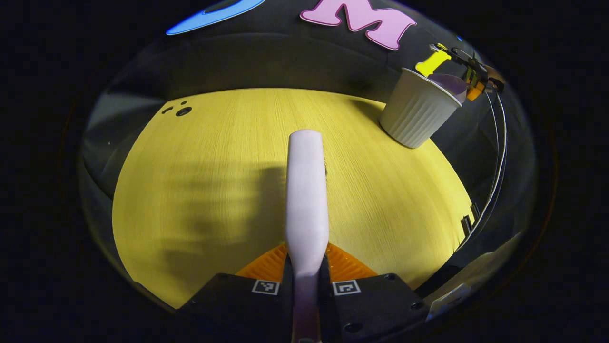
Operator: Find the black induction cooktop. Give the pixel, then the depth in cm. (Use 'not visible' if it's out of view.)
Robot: not visible
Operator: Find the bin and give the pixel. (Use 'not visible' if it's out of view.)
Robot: 418,109
